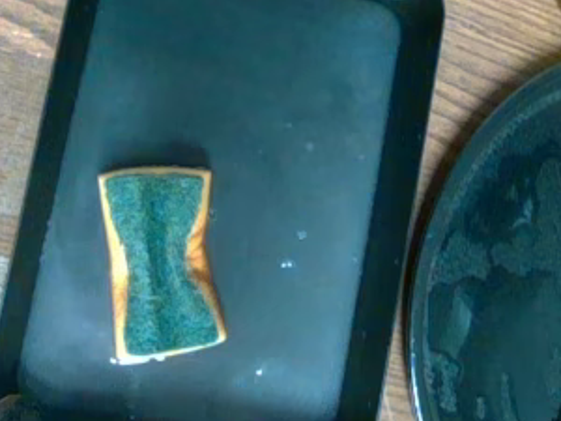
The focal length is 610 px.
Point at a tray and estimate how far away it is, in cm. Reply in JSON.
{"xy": [251, 38], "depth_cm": 33.7}
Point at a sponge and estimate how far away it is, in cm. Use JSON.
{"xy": [169, 324], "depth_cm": 29.4}
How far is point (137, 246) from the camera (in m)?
0.292
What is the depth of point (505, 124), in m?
0.368
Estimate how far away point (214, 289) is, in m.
0.311
